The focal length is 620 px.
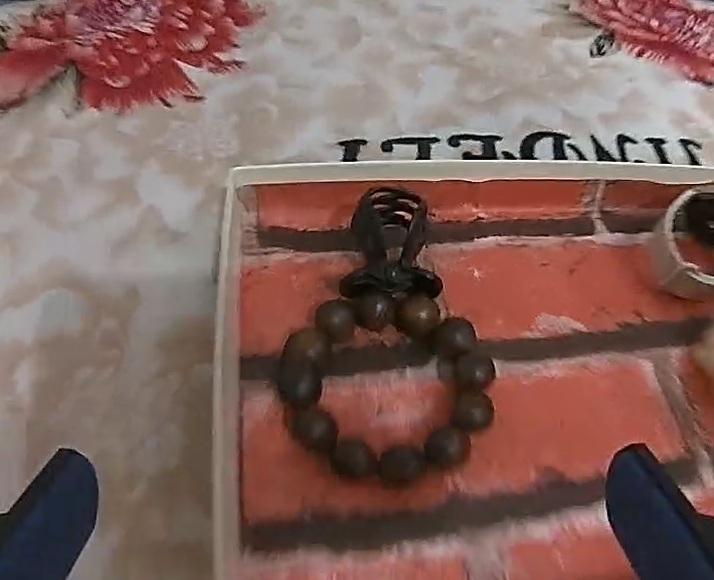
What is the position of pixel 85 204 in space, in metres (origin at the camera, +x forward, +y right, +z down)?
(0.337, -0.158, -0.050)

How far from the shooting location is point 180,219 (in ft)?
1.086

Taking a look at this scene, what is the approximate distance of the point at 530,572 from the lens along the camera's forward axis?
0.213 metres

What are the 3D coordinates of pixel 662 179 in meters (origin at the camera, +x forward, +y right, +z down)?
(0.343, 0.186, -0.067)

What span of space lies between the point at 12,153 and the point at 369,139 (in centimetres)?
24.3

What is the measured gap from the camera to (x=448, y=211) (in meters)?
0.341

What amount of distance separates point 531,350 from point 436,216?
97 mm

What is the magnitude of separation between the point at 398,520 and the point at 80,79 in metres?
0.396

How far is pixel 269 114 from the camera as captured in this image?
40.5 centimetres

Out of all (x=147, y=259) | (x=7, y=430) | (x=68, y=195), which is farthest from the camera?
(x=68, y=195)

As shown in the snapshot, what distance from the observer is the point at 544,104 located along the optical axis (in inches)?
16.63

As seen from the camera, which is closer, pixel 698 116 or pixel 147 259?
pixel 147 259

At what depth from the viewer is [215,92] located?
42.5cm

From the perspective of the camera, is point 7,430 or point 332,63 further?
point 332,63

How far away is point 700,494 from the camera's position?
23.3cm

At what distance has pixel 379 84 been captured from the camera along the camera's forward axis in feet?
1.418

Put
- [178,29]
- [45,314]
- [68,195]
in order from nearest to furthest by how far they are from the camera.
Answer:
[45,314], [68,195], [178,29]

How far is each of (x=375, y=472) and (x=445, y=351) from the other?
0.062 m

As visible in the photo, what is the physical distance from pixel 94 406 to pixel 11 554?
0.615 ft

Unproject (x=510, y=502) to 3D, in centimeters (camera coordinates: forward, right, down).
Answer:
(23.2, 6.1, 8.4)

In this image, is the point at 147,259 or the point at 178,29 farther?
the point at 178,29

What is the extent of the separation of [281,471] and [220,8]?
1.480 ft

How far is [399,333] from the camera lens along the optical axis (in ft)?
0.937
